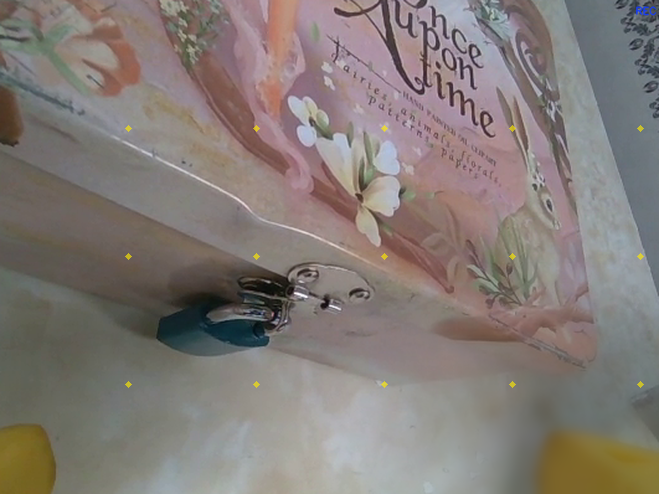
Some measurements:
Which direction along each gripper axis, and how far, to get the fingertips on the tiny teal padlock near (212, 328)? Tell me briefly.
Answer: 0.022 meters to the left, 0.002 meters up and 0.043 meters forward from the fingertips.
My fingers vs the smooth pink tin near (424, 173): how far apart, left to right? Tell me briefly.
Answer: 0.034 meters to the right, more or less.
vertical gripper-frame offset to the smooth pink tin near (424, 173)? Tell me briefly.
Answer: 0.039 meters up relative to the gripper axis.
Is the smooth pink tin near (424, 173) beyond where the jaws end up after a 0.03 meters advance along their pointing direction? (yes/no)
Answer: Yes.
